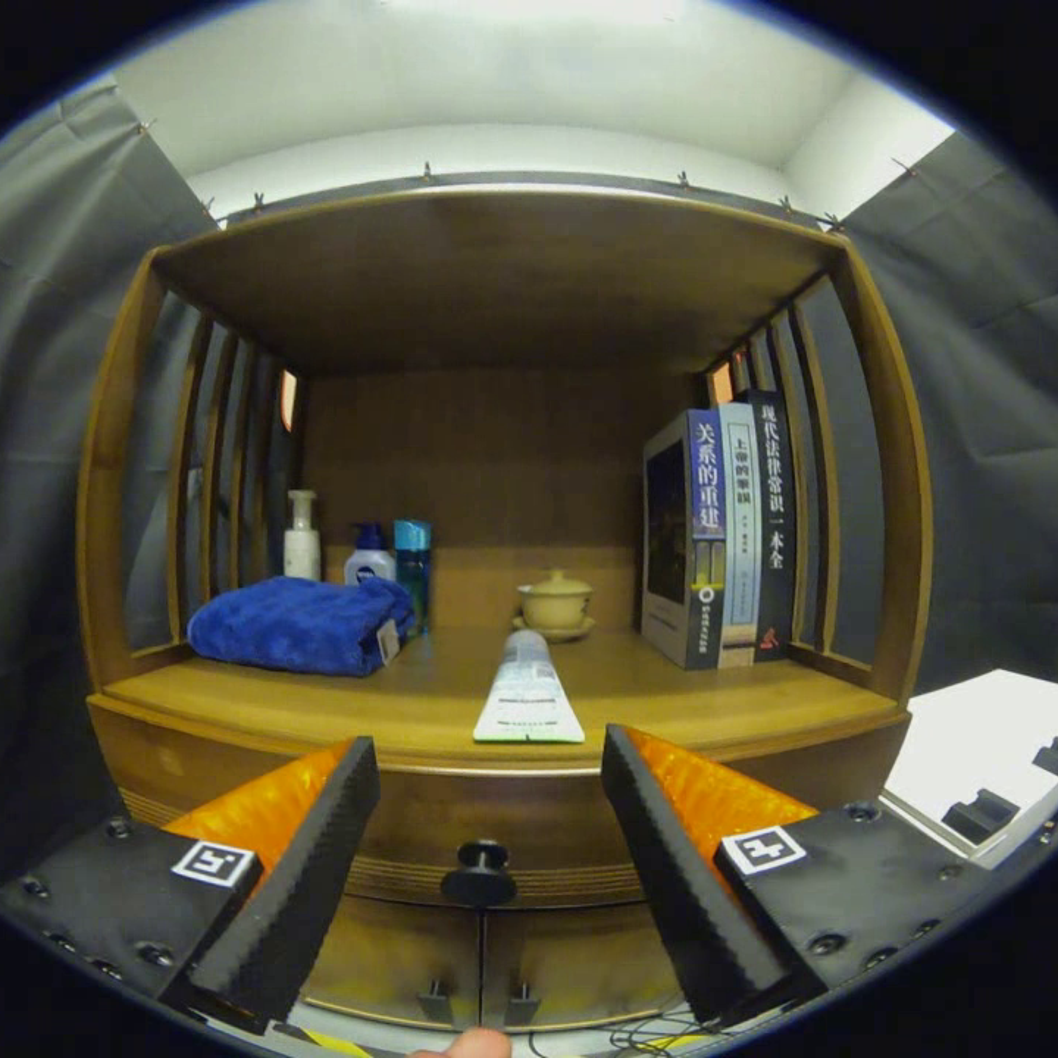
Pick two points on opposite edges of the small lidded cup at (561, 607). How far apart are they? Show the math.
Physical size ≈ 7.5 cm
Edge pixels: (519, 602), (590, 611)
Size in pixels = √((590 - 519)² + (611 - 602)²) = 72 px
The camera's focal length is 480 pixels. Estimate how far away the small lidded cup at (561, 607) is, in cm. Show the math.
Distance = focal length · physical size / size in pixels = 480 · 7.5 / 72 = 50.0 cm
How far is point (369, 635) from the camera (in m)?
0.382
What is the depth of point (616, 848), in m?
0.199
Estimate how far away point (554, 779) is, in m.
0.204
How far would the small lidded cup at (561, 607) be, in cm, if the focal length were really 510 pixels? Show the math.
Distance = focal length · physical size / size in pixels = 510 · 7.5 / 72 = 53.1 cm
